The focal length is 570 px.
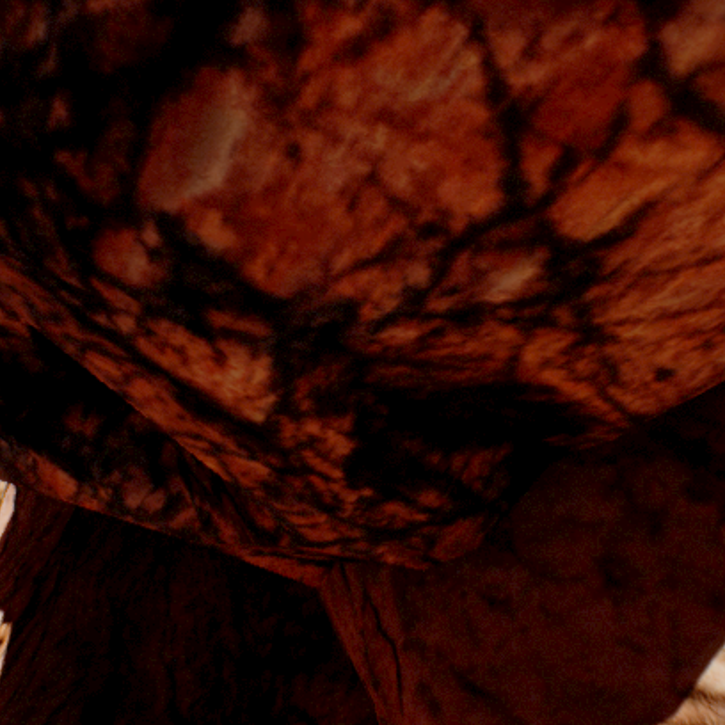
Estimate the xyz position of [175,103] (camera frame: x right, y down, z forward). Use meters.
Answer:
(-0.91, -1.26, 2.66)

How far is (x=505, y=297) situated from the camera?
10.4ft

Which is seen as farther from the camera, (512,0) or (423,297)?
(423,297)

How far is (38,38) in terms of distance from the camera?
2.62 m

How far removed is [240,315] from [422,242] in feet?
3.78

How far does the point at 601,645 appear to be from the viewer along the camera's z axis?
450 cm

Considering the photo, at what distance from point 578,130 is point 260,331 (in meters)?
2.04

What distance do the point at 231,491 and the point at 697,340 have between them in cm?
462

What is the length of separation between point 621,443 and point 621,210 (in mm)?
2489

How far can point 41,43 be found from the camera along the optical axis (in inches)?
103

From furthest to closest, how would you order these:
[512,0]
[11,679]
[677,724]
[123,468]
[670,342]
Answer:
1. [11,679]
2. [123,468]
3. [677,724]
4. [670,342]
5. [512,0]

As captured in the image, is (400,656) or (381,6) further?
(400,656)

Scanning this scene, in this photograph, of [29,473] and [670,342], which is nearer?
[670,342]

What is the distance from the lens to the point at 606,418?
4.40 meters

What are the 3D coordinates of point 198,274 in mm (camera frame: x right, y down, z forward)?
(-936, -514, 3214)

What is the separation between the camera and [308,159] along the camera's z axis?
2753 millimetres

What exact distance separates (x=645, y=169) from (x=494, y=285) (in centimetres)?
91

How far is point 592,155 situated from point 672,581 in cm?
326

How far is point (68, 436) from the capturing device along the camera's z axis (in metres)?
7.02

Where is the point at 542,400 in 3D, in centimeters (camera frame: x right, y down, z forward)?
(130, 26, 414)

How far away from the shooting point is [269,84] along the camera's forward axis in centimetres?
256

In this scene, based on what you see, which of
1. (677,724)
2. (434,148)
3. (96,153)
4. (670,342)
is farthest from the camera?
(677,724)

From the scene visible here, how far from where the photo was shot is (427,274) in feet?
10.0
